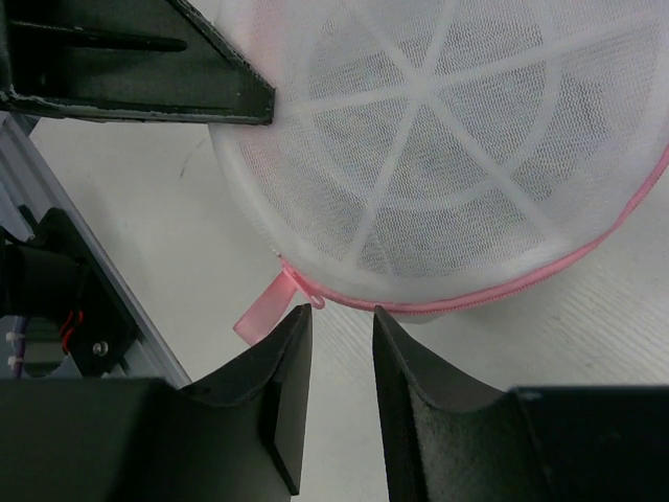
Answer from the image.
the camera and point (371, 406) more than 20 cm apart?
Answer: Yes.
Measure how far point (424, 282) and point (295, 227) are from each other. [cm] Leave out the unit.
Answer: 4.9
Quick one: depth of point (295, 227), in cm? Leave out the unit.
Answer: 14.7
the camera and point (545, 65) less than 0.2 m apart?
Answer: Yes.
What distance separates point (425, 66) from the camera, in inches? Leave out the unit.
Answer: 5.2
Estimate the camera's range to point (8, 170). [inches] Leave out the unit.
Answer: 19.9
